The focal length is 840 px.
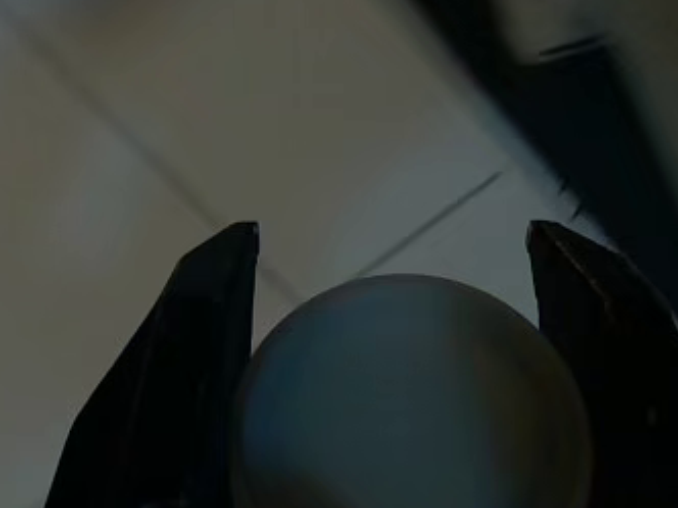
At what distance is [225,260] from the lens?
0.094 metres

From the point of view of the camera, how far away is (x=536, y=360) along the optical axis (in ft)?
0.277

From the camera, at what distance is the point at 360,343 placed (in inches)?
3.40

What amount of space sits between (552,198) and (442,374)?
20.82 inches

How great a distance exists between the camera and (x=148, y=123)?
24.76 inches

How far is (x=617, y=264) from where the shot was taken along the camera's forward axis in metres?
0.092

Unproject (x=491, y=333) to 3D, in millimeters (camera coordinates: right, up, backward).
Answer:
(16, -8, -86)

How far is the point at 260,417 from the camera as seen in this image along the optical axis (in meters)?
0.082

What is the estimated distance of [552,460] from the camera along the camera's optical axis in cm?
7.9

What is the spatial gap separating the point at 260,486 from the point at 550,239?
0.146 feet

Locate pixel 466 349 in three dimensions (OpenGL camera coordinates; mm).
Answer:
(13, -9, -85)

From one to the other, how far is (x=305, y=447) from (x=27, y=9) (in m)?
0.589

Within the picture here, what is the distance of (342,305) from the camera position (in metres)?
0.089

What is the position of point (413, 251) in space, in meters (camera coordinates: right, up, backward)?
(0.057, 0.002, -0.643)

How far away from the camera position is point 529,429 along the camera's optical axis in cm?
8.0
